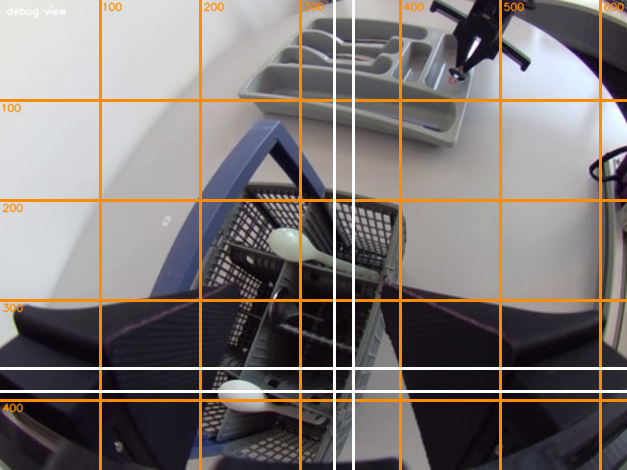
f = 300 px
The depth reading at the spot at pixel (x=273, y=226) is 12.4 inches.
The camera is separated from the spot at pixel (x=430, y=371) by 2.8 inches.
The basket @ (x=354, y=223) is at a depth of 10.4 inches.
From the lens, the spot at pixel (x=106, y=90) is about 19.0 inches away.
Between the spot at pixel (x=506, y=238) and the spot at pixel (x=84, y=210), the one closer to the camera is the spot at pixel (x=506, y=238).
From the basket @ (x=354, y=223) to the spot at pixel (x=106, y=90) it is 24.6 inches.
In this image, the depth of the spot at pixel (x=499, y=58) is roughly 15.9 inches.
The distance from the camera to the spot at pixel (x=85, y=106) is 17.9 inches.
